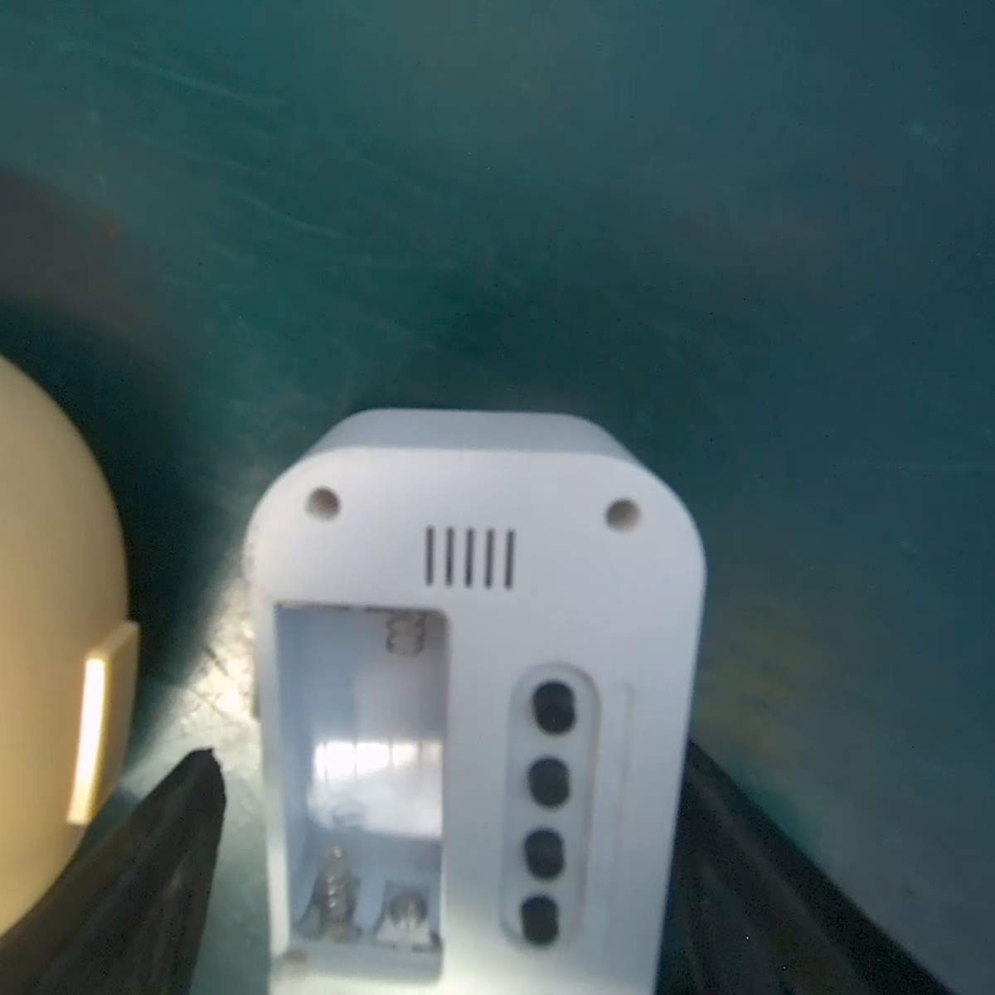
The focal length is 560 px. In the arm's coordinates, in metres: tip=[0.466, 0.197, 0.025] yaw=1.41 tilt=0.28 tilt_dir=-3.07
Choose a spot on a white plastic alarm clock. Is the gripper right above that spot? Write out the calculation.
White plastic alarm clock: pixel (477, 565)
Spot straight below the gripper: (423, 805)
Error right in the image ≈ 0.007 m
Error up in the image ≈ 0.048 m
Image right, in the arm's axes = (cos(yaw), sin(yaw)) = (cos(1.41), sin(1.41)) = (0.160, 0.987)
Image up, in the arm's axes = (-sin(yaw), cos(yaw)) = (-0.987, 0.160)
Move = error right × image right + error up × image up = 0.007 × (0.160, 0.987) + 0.048 × (-0.987, 0.160) = (-0.046, 0.015) m
Target = tip + move = (0.466, 0.197) + (-0.046, 0.015) = (0.420, 0.212) m
Distance to move = √((-0.046)² + 0.015²) = 0.048 m
Lined up (within 0.02 m)? 0.048 ≥ 0.02, so no
